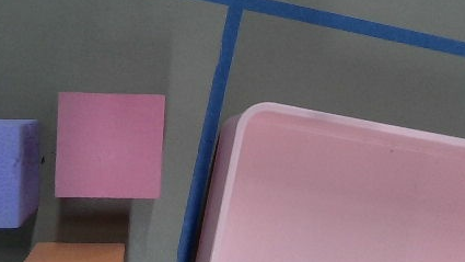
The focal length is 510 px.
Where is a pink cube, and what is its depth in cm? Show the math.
Pixel: (108, 133)
Opposite edges: (57, 144), (162, 147)
Size in pixels = sqrt((162 - 57)^2 + (147 - 144)^2) = 105 px
Physical size: about 5.9 cm
Distance = focal length * physical size / size in pixels = 510 * 5.9 / 105 = 28.7 cm
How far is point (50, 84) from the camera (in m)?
0.338
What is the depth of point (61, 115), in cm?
28.3
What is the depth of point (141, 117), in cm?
28.6
